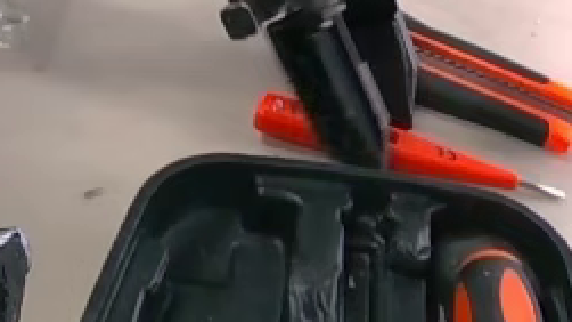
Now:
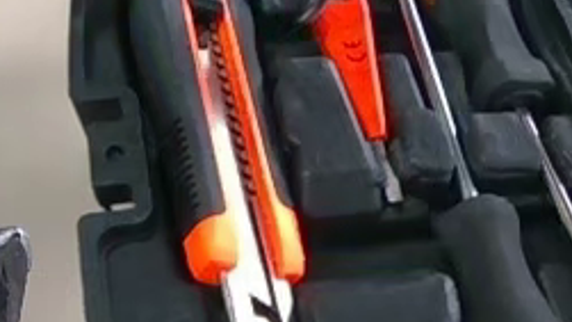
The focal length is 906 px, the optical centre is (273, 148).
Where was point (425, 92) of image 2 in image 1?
out of view
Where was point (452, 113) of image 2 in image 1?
out of view
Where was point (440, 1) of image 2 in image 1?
out of view
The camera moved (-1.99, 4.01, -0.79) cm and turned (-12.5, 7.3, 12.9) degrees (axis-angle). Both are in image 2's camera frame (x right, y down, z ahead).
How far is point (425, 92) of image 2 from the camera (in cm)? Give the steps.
In image 1: out of view, so can't triangulate
Depth ≈ 24.9 cm
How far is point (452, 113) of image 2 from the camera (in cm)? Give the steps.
In image 1: out of view, so can't triangulate
Depth ≈ 24.3 cm
